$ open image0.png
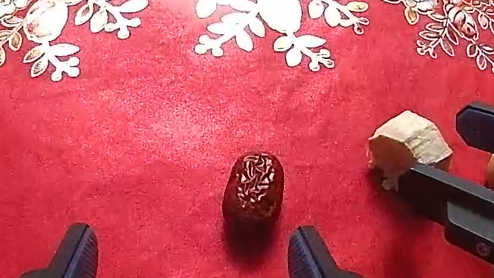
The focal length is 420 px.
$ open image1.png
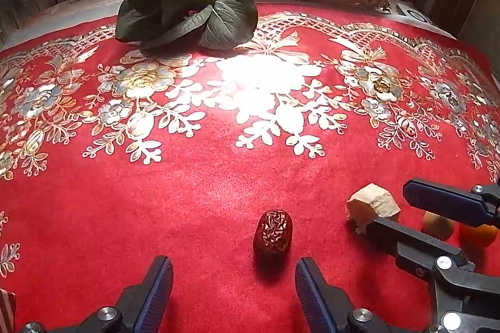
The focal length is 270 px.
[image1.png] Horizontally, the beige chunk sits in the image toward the right.
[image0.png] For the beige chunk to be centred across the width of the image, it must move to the left.
